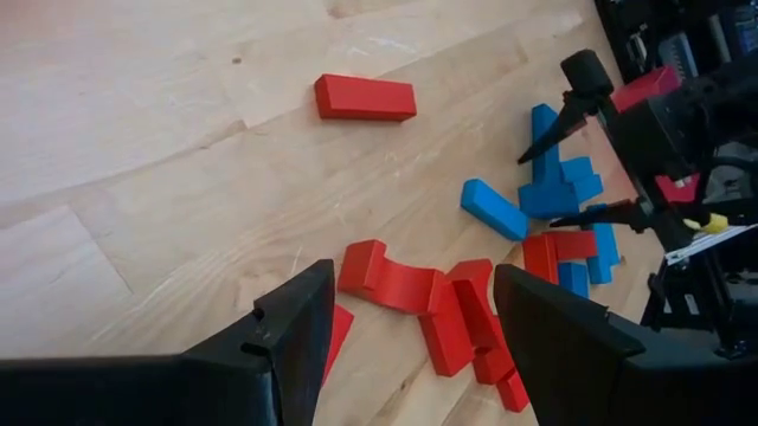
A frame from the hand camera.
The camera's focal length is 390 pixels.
> Where along the depth axis is the blue block at <482, 201>, counting from the camera? Give it in m.
roughly 0.321 metres
> Sighting down the gripper, is the long red block at <400, 288> within 0.05 metres of that line? True or false?
false
> After a 0.3 metres push forward along its pointing axis, is the end effector still shy of the long red block at <400, 288>? True or false?
false
> From the jaws, how far left or right is the blue block at <482, 201>? Give it in m.
right 0.073 metres
